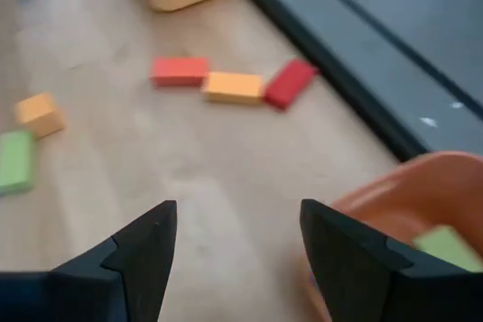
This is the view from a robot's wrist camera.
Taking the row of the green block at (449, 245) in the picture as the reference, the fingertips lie above it.
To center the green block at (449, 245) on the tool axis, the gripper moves 16 centimetres right and 7 centimetres down.
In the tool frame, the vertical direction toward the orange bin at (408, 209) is down.
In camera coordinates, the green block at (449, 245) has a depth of 21 centimetres.
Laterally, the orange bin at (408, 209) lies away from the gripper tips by 15 centimetres right.
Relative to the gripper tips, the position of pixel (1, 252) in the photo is lower.
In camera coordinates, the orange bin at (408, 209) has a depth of 24 centimetres.
